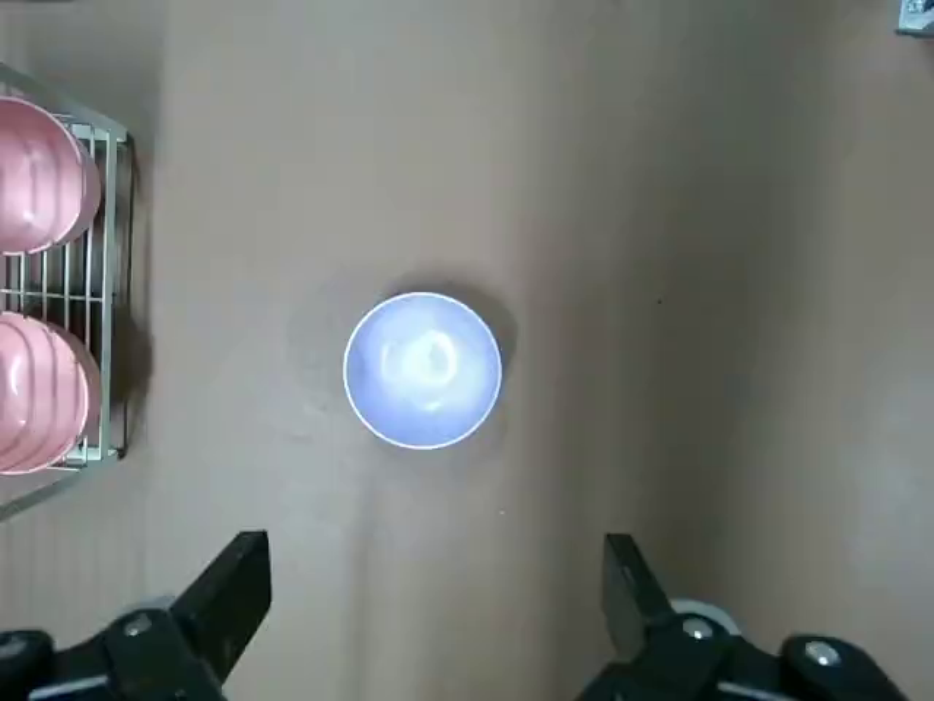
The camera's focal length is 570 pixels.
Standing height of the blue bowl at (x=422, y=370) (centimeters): 4
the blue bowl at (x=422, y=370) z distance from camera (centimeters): 53
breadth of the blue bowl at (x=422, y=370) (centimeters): 14
